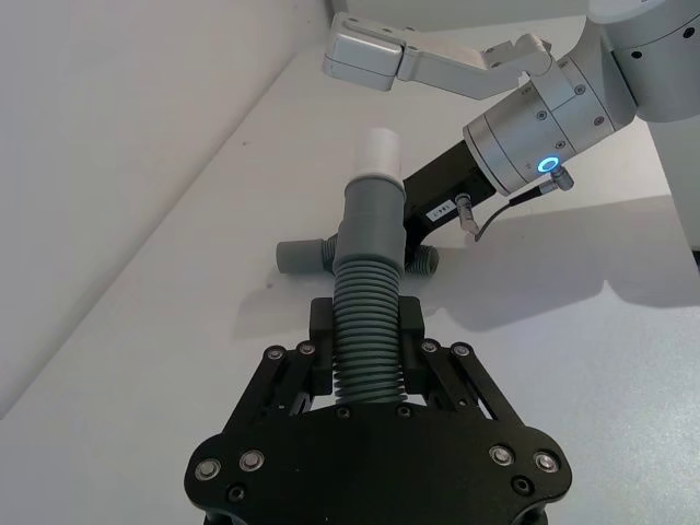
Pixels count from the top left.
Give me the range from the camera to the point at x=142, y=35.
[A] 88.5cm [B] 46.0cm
B
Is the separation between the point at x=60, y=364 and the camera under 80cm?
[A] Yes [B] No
A
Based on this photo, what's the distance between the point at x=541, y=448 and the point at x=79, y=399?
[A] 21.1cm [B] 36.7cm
B
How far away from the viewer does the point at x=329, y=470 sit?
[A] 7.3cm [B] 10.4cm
B
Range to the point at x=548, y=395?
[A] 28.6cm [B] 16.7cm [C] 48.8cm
A
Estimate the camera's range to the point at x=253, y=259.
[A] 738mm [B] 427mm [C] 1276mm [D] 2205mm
B
